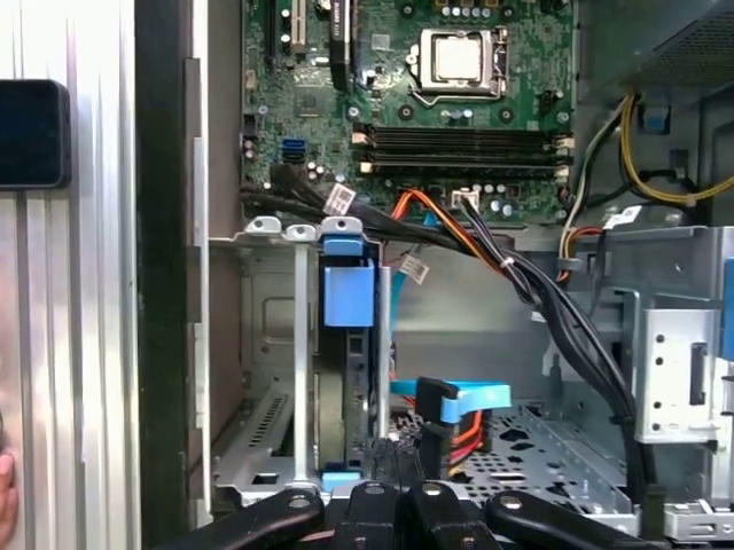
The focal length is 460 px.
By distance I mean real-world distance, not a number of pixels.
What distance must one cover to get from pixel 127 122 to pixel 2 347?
20.2cm

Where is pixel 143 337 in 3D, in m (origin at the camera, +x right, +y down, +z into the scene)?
(-0.089, 0.023, 0.180)

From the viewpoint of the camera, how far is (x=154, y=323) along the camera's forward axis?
0.18 m

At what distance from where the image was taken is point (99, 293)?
0.35 metres

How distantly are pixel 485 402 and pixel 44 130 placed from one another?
36.1cm

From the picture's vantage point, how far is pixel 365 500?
11.0 centimetres

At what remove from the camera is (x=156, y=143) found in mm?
177

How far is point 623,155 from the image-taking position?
1.042 feet

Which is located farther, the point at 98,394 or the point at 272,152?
the point at 98,394

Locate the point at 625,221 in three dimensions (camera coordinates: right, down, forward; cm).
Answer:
(15.3, -3.5, 26.7)

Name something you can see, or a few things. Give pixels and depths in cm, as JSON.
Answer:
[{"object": "green motherboard", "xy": [458, 127], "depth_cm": 33.6}, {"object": "disk", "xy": [343, 397], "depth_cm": 20.6}]

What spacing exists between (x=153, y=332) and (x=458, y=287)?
24.0 centimetres

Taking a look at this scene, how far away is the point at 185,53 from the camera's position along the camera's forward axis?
0.588 ft

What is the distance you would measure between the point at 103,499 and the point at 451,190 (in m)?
0.36

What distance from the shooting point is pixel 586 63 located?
335 millimetres

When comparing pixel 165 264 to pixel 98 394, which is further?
pixel 98 394

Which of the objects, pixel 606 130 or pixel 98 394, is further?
pixel 98 394

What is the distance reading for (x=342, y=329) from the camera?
0.20 m
